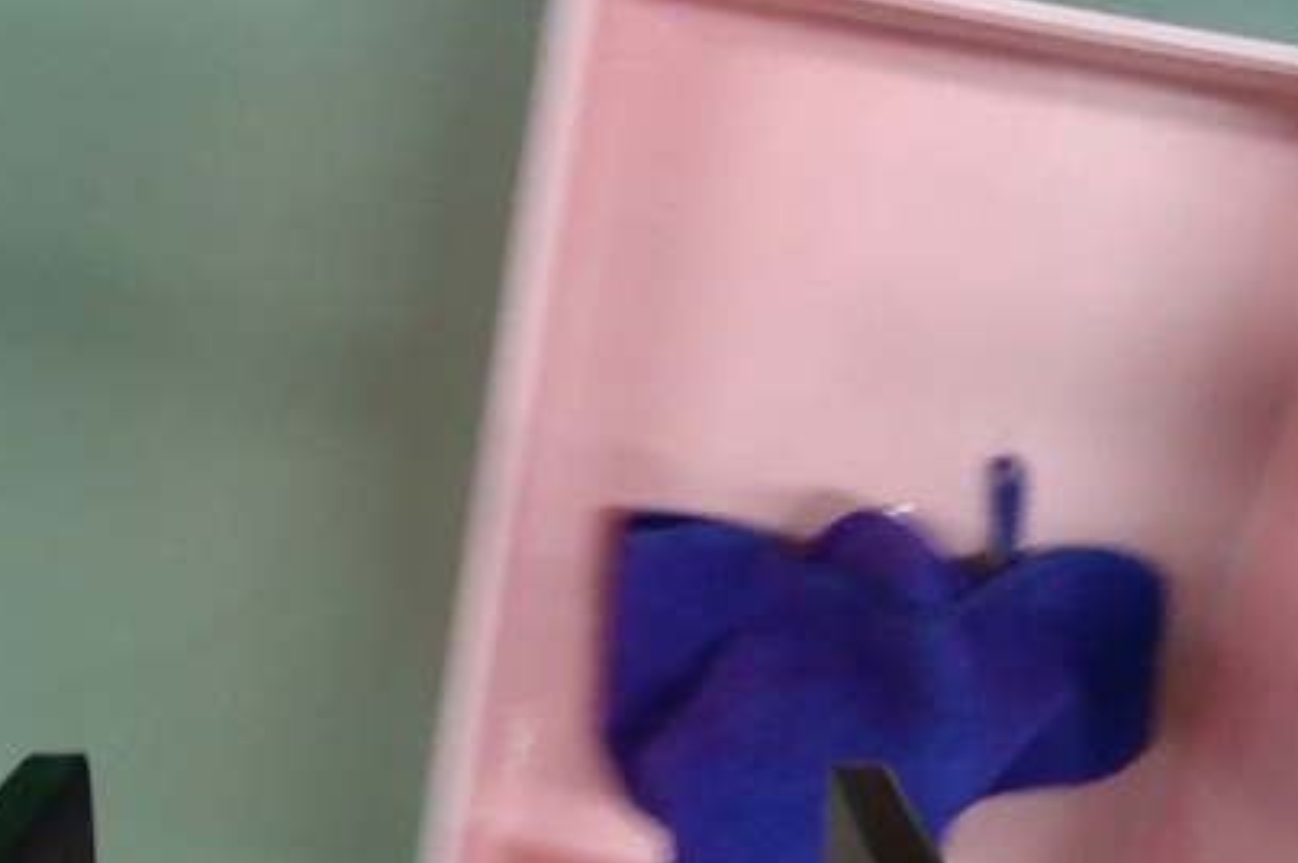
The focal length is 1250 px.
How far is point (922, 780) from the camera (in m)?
0.350
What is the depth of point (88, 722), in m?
0.450
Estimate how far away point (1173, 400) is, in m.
0.377
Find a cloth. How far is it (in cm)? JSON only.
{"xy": [871, 674], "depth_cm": 35.2}
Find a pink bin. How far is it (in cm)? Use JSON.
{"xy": [932, 204], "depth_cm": 36.7}
